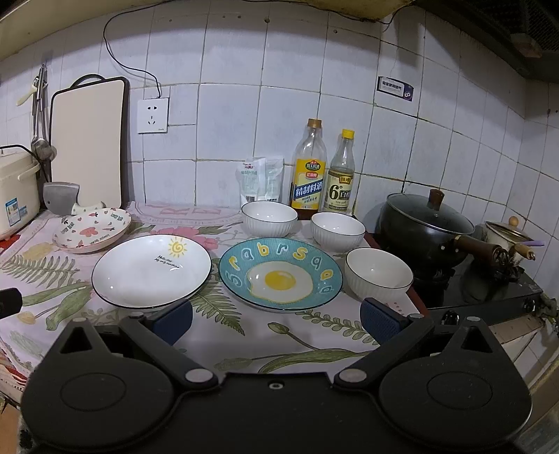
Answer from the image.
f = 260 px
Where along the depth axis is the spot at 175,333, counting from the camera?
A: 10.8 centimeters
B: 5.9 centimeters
A
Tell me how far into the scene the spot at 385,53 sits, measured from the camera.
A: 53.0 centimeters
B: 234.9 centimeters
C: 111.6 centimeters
A
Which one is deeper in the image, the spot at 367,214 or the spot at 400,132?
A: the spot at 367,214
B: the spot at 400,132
A
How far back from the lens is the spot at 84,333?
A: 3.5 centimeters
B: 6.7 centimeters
B
